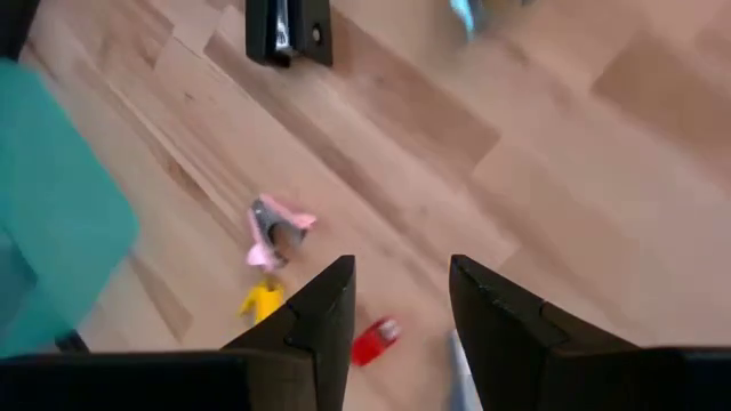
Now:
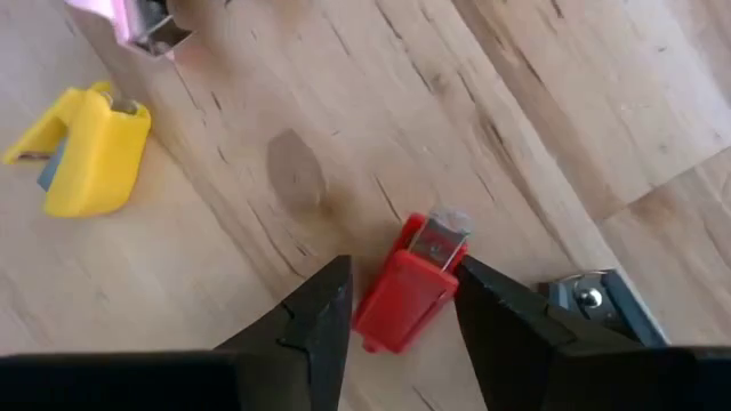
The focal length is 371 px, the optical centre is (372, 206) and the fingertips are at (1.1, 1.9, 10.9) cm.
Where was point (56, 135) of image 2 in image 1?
[250, 304]
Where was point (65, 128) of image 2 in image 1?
[254, 302]
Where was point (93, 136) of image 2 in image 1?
[263, 303]
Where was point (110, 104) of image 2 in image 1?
[266, 290]
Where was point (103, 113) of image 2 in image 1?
[265, 293]
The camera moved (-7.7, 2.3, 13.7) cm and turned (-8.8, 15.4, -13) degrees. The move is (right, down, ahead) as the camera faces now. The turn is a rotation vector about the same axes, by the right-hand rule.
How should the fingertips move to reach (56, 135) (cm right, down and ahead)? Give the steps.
Same point in image 1: (250, 304)
Lens distortion: small
With the camera's turn undone = (250, 304) rotated by (8.8, -15.4, 13) degrees = (115, 209)
Parallax in y = 209 − 135 = 74 px
Pixels from centre = 209 − 206 = 3 px
Depth = (focal length × move down − pixels from centre × move ahead) ÷ parallax = (371 × 2.3 − 3 × 13.7) ÷ 74 = (853.3 − 41.1) ÷ 74 = 812.2 ÷ 74 = 11.0 cm
Right of the camera ≈ -9.5 cm
Down from the camera ≈ -2.2 cm
Offset = (right, down, depth) − fingertips = (-9.5, -2.2, 11.0) − (1.1, 1.9, 10.9) = (-10.6, -4.1, 0.1) cm
Between the fingers? no
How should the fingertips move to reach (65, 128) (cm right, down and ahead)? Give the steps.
Same point in image 1: (254, 302)
Lens distortion: small
With the camera's turn undone = (254, 302) rotated by (8.8, -15.4, 13) degrees = (121, 208)
Parallax in y = 208 − 128 = 80 px
Pixels from centre = 208 − 206 = 2 px
Depth = (focal length × move down − pixels from centre × move ahead) ÷ parallax = (371 × 2.3 − 2 × 13.7) ÷ 80 = (853.3 − 27.4) ÷ 80 = 825.9 ÷ 80 = 10.3 cm
Right of the camera ≈ -8.7 cm
Down from the camera ≈ -2.2 cm
Offset = (right, down, depth) − fingertips = (-8.7, -2.2, 10.3) − (1.1, 1.9, 10.9) = (-9.8, -4.1, -0.6) cm
Between the fingers? no
